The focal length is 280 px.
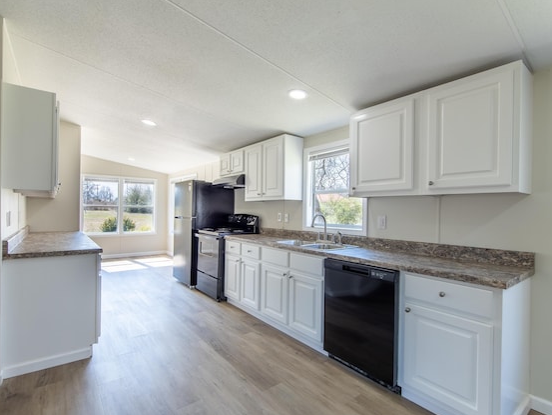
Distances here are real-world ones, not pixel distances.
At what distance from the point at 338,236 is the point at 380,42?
1.76 meters

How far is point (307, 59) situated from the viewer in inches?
77.3

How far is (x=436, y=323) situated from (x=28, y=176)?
2999 millimetres

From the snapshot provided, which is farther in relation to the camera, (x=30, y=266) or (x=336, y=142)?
(x=336, y=142)

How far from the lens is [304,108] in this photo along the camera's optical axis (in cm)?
274

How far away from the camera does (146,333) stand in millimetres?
2696

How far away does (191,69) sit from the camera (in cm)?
223

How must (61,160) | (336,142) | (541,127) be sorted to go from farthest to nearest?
(61,160), (336,142), (541,127)

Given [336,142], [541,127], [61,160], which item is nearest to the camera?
[541,127]

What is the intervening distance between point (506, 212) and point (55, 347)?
3466 mm

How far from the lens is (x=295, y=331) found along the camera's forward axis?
8.82 ft

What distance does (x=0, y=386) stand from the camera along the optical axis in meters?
1.81

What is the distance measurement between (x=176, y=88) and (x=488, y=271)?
2.82m

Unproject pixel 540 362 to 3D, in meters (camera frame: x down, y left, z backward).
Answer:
(0.99, -1.68, -1.86)

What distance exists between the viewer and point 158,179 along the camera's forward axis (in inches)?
281

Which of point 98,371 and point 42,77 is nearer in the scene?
point 98,371

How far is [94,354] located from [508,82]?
357cm

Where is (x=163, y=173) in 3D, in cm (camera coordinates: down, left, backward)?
(-90, 299, -721)

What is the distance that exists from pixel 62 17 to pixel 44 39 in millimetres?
428

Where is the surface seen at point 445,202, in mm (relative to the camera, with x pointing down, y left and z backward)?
(-40, -1326, -2260)

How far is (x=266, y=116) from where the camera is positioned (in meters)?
3.03

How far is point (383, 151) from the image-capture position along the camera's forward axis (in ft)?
7.61

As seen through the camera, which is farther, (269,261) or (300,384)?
(269,261)
